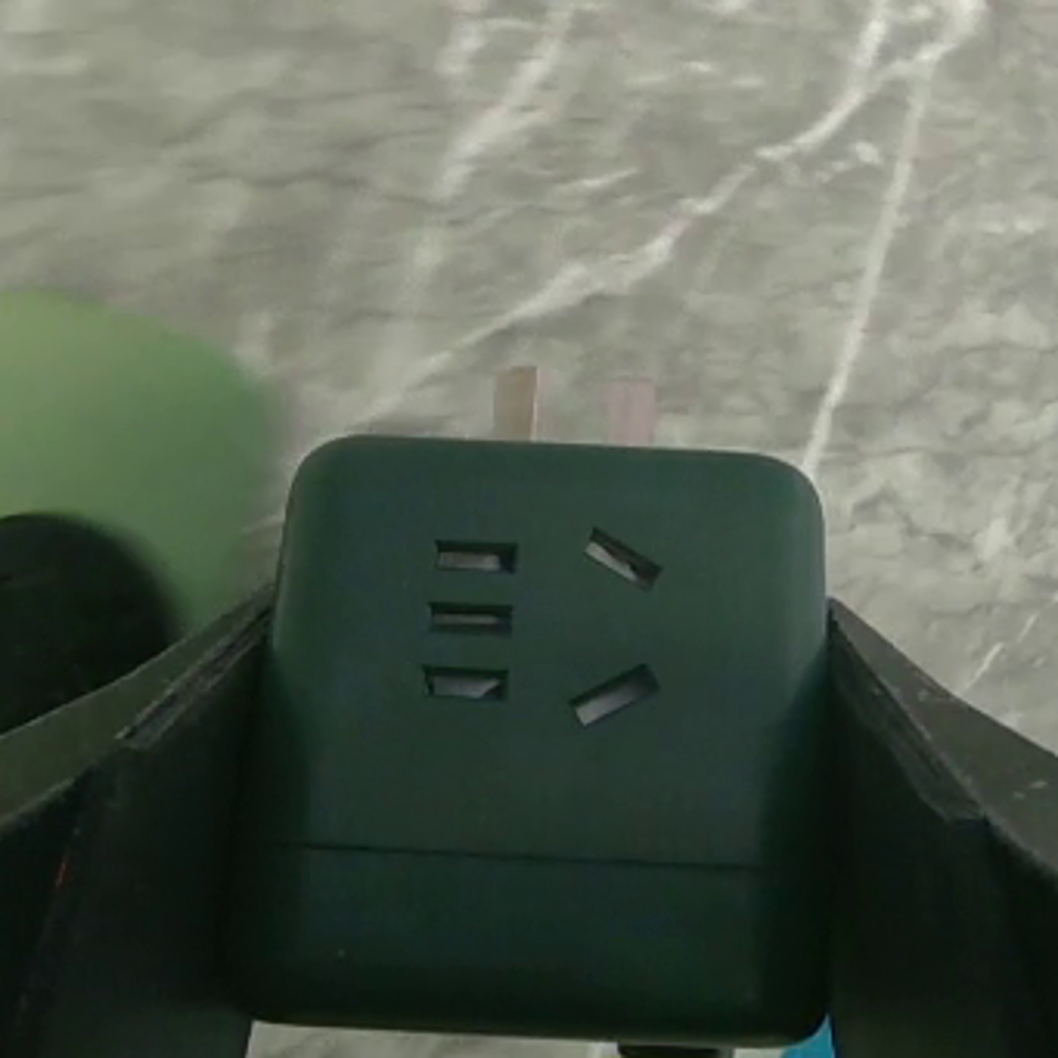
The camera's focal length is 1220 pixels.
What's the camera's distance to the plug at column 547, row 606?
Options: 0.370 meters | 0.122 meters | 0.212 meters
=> 0.122 meters
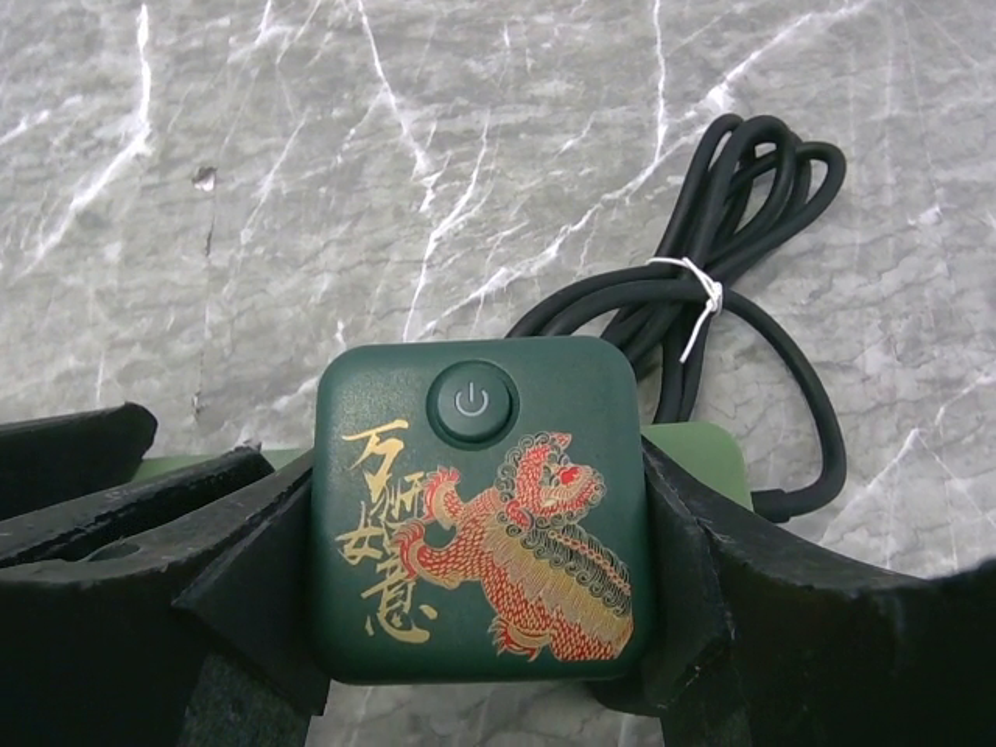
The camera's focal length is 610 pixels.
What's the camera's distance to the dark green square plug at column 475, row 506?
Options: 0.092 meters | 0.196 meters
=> 0.092 meters
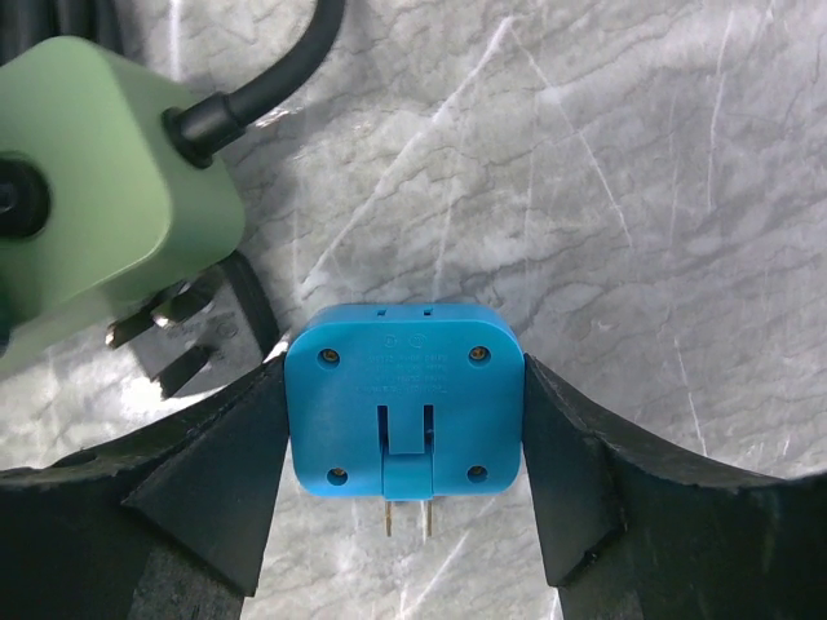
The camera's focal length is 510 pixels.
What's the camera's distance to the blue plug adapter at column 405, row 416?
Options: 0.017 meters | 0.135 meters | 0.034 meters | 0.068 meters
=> 0.135 meters
